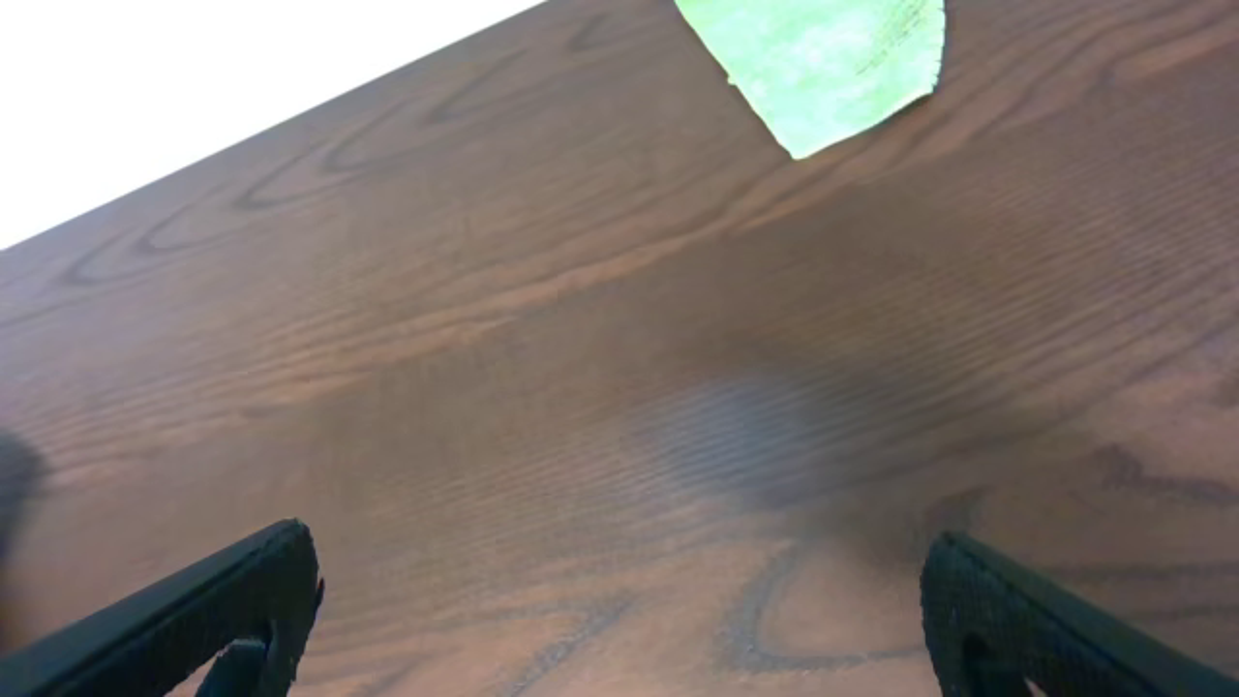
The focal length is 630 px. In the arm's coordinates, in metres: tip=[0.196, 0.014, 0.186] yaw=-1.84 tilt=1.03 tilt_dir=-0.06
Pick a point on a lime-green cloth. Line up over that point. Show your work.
Lime-green cloth: at (833, 60)
Going straight down, the gripper lands at: (774, 682)
Error right in the image: about 0.084 m
Error up in the image: about 0.356 m
Image right, in the arm's axes = (cos(yaw), sin(yaw)) = (cos(-1.84), sin(-1.84)) = (-0.266, -0.964)
Image up, in the arm's axes = (-sin(yaw), cos(yaw)) = (0.964, -0.266)
Move = error right * image right + error up * image up = 0.084 * (-0.266, -0.964) + 0.356 * (0.964, -0.266) = (0.321, -0.176) m
Goal = tip + move = (0.196, 0.014) + (0.321, -0.176) = (0.517, -0.162) m
Distance to move = sqrt(0.321^2 + (-0.176)^2) = 0.366 m
Lined up before moving (within 0.02 m)? 0.366 >= 0.02, so no
